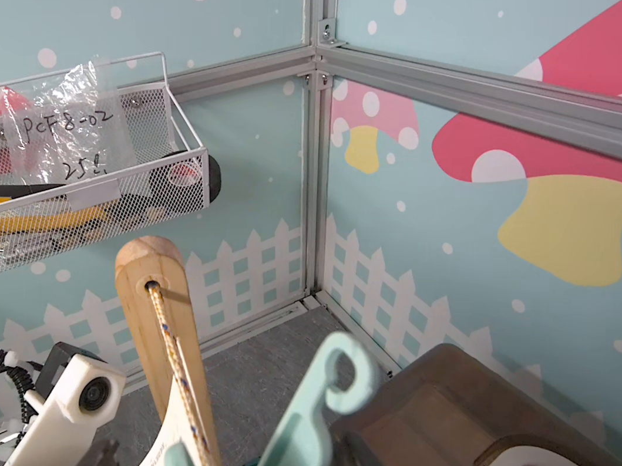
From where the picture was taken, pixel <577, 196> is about 42.1 centimeters away.
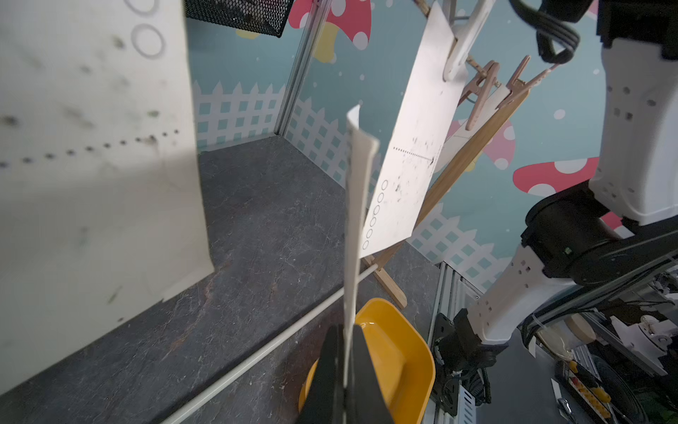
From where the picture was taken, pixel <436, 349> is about 52.3 centimeters away.
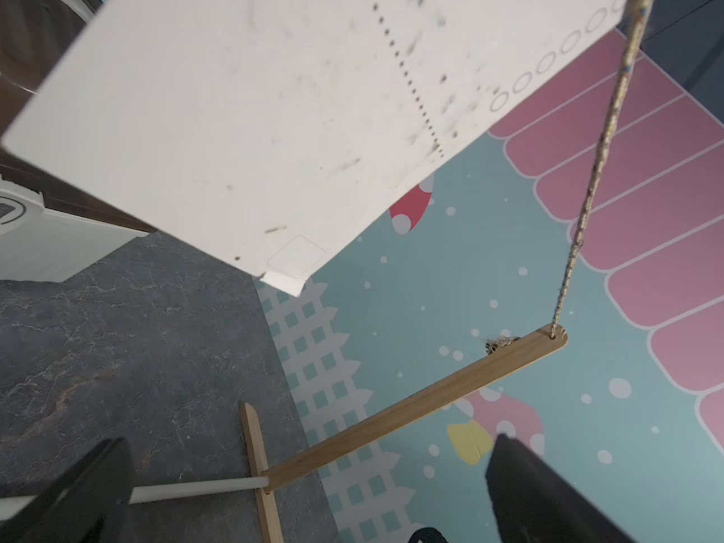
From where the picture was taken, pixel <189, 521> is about 41.8 centimeters away.
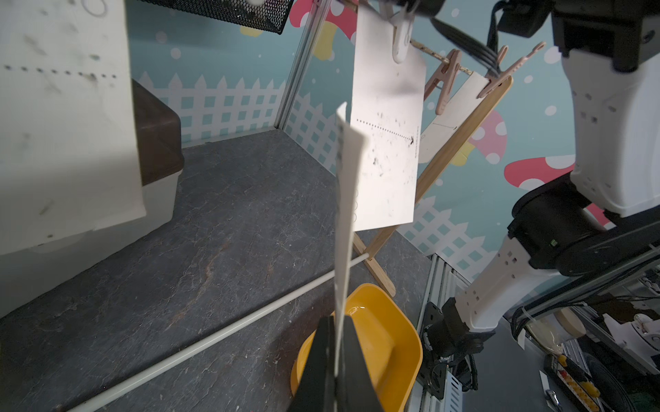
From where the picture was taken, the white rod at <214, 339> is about 34.6 centimeters away.
